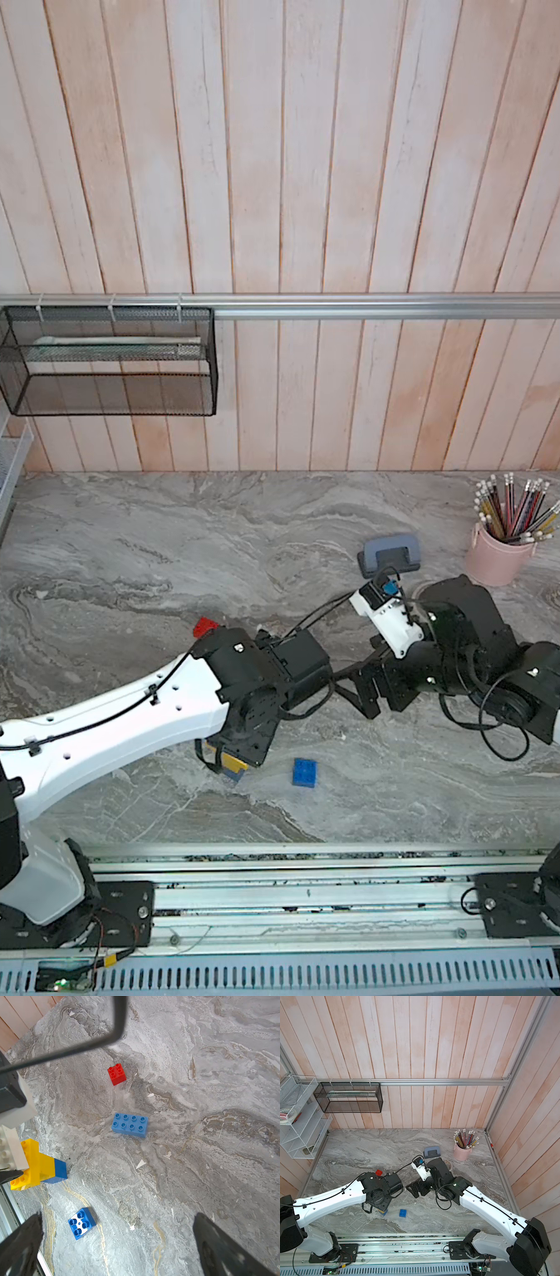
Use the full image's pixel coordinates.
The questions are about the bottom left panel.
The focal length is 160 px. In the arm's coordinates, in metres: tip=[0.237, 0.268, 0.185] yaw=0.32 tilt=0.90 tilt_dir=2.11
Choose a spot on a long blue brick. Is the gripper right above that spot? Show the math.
Long blue brick: at (130, 1124)
Spot straight below the gripper: (148, 1213)
Gap right in the image ≈ -0.022 m
Gap up in the image ≈ 0.138 m
Image right, in the arm's axes = (cos(yaw), sin(yaw)) = (cos(0.32), sin(0.32)) = (0.949, 0.315)
Image up, in the arm's axes = (-sin(yaw), cos(yaw)) = (-0.315, 0.949)
Move = gap right * image right + gap up * image up = -0.022 * (0.949, 0.315) + 0.138 * (-0.315, 0.949) = (-0.064, 0.124) m
Target = tip + move = (0.237, 0.268) + (-0.064, 0.124) = (0.173, 0.392) m
Length of the move = sqrt((-0.064)^2 + 0.124^2) = 0.140 m
Lined up (within 0.02 m)? 0.140 >= 0.02, so no
